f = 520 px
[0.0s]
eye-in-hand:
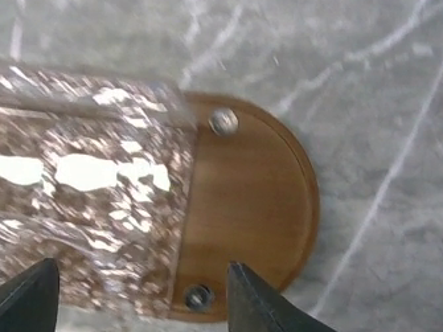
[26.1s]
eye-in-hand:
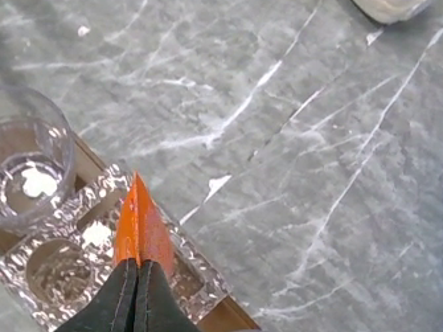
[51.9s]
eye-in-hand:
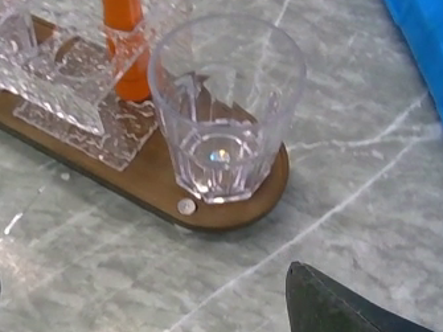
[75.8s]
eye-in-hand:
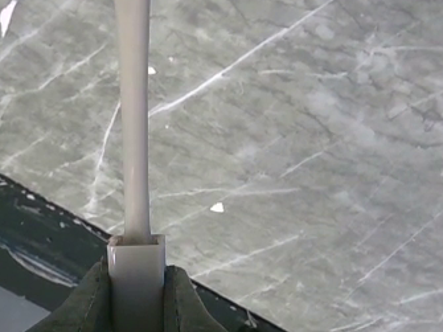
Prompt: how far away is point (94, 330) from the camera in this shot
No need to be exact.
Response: 9 centimeters.

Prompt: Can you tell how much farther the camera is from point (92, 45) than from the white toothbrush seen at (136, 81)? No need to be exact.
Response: 18 centimeters.

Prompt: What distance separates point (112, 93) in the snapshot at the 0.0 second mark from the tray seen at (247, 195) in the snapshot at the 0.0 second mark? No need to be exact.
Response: 7 centimeters.

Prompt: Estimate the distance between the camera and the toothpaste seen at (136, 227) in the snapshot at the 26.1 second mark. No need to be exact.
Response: 14 centimeters.

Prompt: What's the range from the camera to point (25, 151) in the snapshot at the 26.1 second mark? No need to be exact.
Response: 37 centimeters.

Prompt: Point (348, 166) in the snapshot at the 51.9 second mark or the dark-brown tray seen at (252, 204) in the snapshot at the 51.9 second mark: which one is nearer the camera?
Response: The dark-brown tray seen at (252, 204) in the snapshot at the 51.9 second mark.

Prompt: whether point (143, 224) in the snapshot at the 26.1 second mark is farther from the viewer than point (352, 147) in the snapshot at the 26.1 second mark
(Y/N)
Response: N.

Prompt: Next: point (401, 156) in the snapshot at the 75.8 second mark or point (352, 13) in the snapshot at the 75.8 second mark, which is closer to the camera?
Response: Point (352, 13) in the snapshot at the 75.8 second mark.

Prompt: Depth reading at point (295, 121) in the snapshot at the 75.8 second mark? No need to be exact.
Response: 31 centimeters.

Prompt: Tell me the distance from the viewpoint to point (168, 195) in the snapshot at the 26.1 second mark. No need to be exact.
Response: 41 centimeters.

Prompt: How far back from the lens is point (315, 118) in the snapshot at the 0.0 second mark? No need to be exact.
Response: 26 centimeters.

